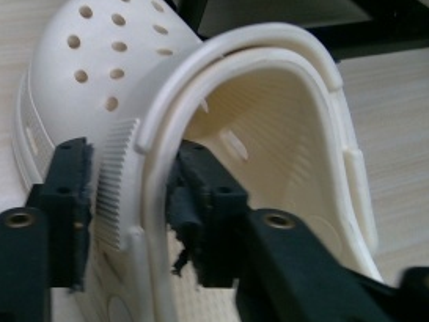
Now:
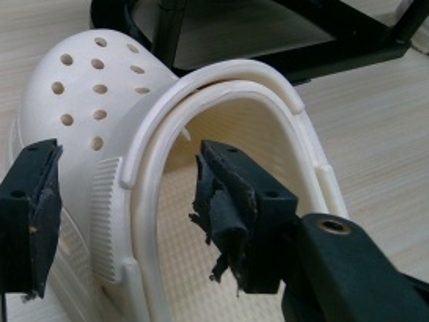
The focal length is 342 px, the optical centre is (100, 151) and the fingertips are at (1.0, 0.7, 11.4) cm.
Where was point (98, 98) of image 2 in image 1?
[116, 56]
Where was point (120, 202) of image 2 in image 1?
[132, 167]
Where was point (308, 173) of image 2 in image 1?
[336, 157]
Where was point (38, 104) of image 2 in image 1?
[51, 57]
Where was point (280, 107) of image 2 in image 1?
[316, 82]
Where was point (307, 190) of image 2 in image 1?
[331, 175]
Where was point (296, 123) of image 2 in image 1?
[330, 101]
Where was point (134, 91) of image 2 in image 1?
[155, 52]
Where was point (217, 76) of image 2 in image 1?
[252, 40]
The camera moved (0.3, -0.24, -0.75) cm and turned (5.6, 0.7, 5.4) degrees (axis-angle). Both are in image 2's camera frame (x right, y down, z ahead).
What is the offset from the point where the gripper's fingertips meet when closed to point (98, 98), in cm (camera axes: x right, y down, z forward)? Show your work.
In image 1: (116, 56)
Lens distortion: small
Corrected for the turn = (116, 56) rotated by (-5.6, -0.7, -5.4) degrees = (104, 90)
Parallax in y = 90 - 98 = -8 px, too small to triangulate
Depth ≈ 16.9 cm
Right of the camera = (x - centre x) * depth / focal length = (98 - 100) * 16.9 / 342 = -0.1 cm
Down from the camera = (y - centre y) * depth / focal length = (98 - 151) * 16.9 / 342 = -2.6 cm
From the fingertips = (right, down, depth) - fingertips = (-0.1, -2.6, 16.9) - (1.0, 0.7, 11.4) = (-1.1, -3.3, 5.5) cm
Is that point where the fingertips would close? no
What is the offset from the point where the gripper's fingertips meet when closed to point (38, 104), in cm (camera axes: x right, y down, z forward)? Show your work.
In image 1: (51, 57)
Lens distortion: small
Corrected for the turn = (51, 57) rotated by (-5.6, -0.7, -5.4) degrees = (41, 97)
Parallax in y = 97 - 104 = -7 px, too small to triangulate
Depth ≈ 17.0 cm
Right of the camera = (x - centre x) * depth / focal length = (38 - 100) * 17.0 / 342 = -3.1 cm
Down from the camera = (y - centre y) * depth / focal length = (104 - 151) * 17.0 / 342 = -2.3 cm
From the fingertips = (right, down, depth) - fingertips = (-3.1, -2.3, 17.0) - (1.0, 0.7, 11.4) = (-4.1, -3.0, 5.6) cm
Is that point where the fingertips would close? no
